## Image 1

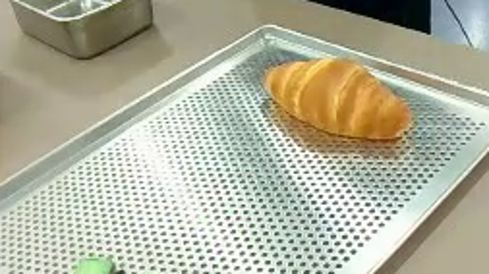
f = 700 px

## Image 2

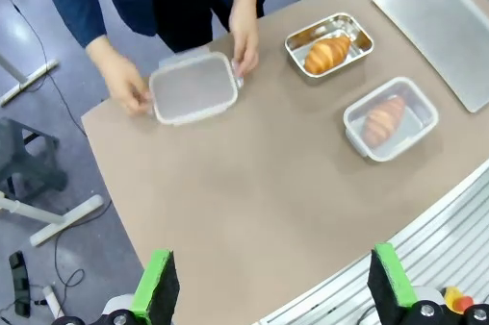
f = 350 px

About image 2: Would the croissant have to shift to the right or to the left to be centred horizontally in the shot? left
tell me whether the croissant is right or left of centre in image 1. right
